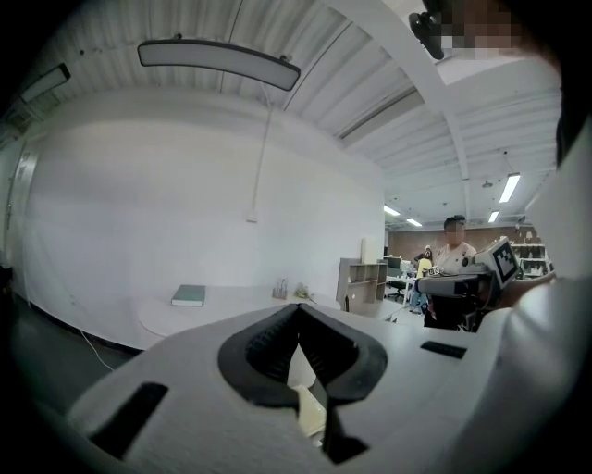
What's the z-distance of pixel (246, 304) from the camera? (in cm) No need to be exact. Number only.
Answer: 75
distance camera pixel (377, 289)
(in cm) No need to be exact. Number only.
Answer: 176
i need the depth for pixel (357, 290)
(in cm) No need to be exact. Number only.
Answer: 159
